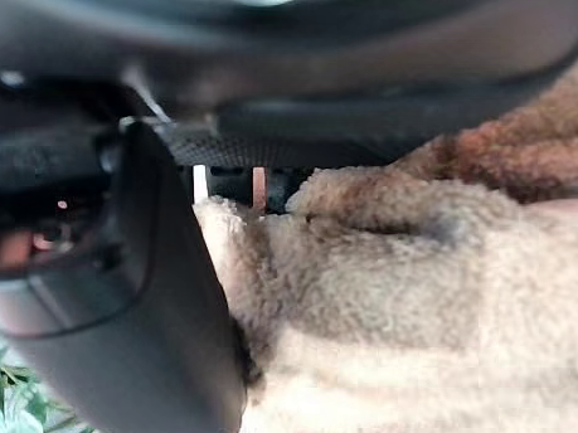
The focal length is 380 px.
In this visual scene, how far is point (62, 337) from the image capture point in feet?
0.18

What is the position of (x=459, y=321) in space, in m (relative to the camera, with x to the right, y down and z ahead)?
(0.032, 0.020, 0.074)

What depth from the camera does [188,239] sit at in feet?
0.22

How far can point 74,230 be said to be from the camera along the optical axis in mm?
55

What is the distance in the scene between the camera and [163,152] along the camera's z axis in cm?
6.5

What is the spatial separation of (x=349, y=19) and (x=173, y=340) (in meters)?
0.06

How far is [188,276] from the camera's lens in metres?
0.07

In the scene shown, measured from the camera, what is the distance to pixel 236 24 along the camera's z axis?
47 millimetres

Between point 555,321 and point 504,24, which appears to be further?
point 555,321

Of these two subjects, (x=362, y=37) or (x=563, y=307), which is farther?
(x=563, y=307)

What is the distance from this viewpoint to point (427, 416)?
0.08 meters

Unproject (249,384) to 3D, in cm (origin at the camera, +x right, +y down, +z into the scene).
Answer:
(-0.9, 3.8, 8.3)

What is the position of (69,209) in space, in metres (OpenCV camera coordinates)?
(-0.035, -0.001, 0.058)

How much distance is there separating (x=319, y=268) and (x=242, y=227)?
0.02m

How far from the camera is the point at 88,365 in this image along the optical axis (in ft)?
0.20

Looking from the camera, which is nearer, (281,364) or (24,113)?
(24,113)

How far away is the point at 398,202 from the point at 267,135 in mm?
28

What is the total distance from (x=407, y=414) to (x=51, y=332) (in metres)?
0.07

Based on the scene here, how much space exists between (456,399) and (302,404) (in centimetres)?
3.1

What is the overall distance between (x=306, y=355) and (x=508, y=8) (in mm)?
62

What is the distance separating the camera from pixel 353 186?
3.00 inches
